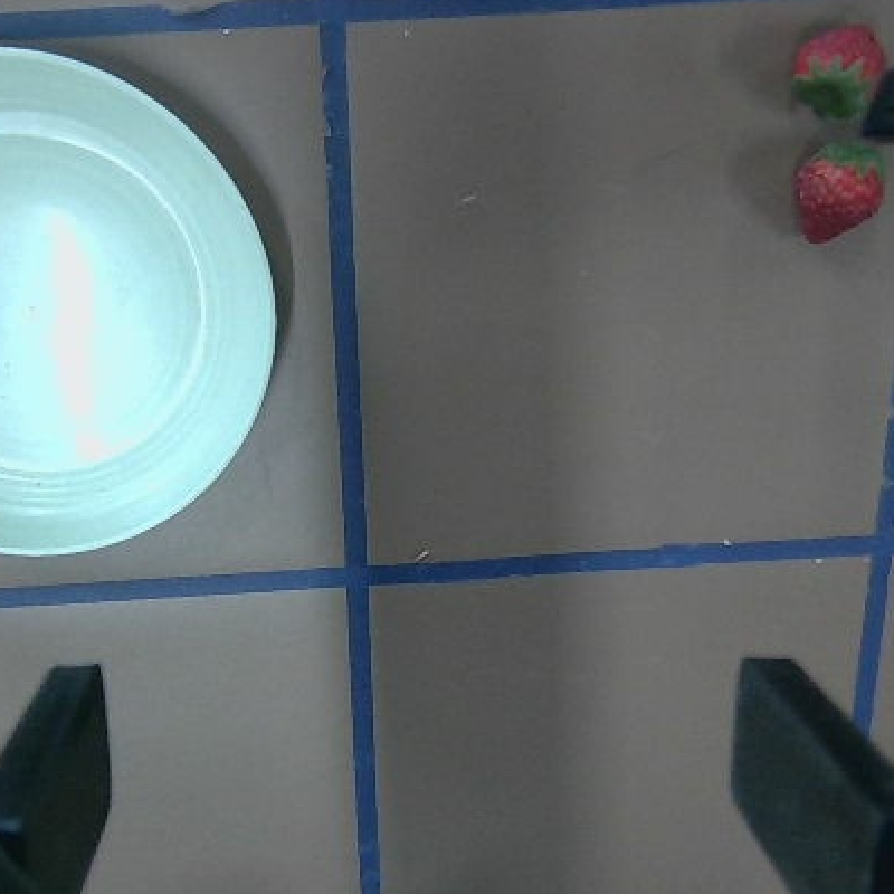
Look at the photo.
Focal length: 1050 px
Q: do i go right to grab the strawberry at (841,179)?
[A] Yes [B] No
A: [A]
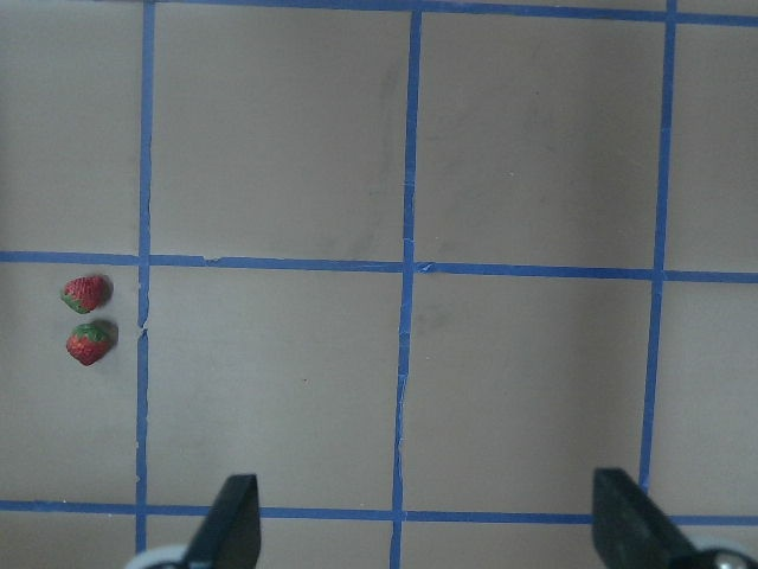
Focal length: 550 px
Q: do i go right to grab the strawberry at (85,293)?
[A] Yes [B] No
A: [B]
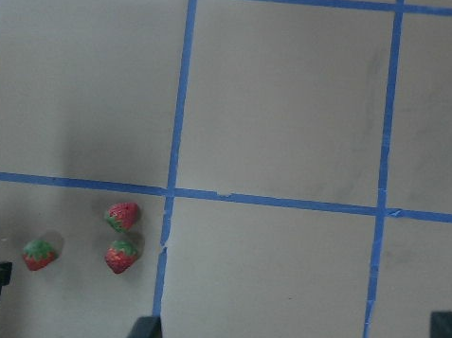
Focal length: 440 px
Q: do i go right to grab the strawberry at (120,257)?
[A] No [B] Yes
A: [A]
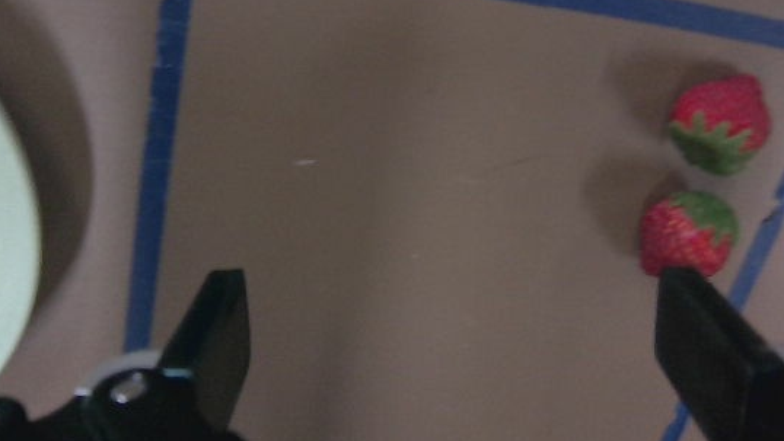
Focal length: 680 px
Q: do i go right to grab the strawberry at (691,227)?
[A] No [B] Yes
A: [B]
